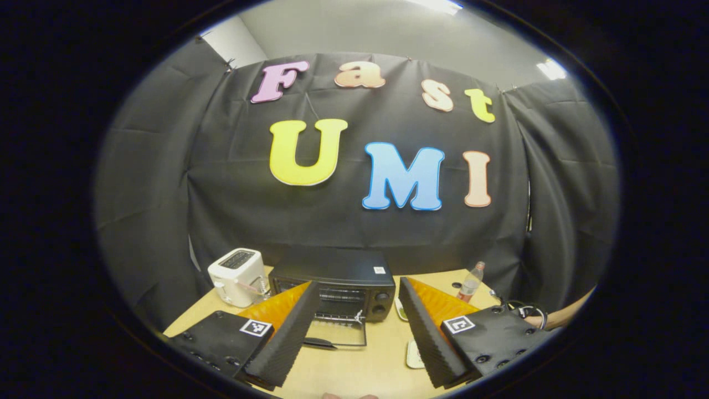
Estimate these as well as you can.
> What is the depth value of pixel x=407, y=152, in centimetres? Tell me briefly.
The distance between the lens and pixel x=407, y=152 is 71.3 centimetres.
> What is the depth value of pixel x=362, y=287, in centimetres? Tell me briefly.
The distance between the lens and pixel x=362, y=287 is 41.2 centimetres.
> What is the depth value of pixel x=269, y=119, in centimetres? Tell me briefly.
The distance between the lens and pixel x=269, y=119 is 67.9 centimetres.
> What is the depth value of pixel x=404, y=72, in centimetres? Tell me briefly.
The distance between the lens and pixel x=404, y=72 is 64.8 centimetres.
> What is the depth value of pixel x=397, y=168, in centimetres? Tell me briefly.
The distance between the lens and pixel x=397, y=168 is 72.2 centimetres.
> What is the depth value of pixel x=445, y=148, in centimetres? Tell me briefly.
The distance between the lens and pixel x=445, y=148 is 70.8 centimetres.
